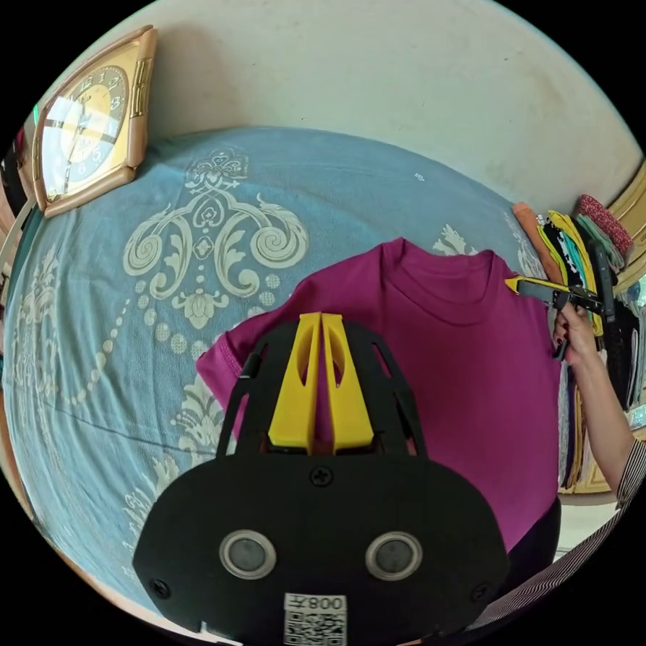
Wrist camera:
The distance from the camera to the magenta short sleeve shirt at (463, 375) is 0.262 meters.
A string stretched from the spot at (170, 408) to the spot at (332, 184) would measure 0.422 meters.
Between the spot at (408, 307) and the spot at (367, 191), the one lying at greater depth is the spot at (367, 191).
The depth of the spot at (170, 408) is 0.179 meters.
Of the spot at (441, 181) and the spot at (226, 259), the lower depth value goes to the spot at (226, 259).
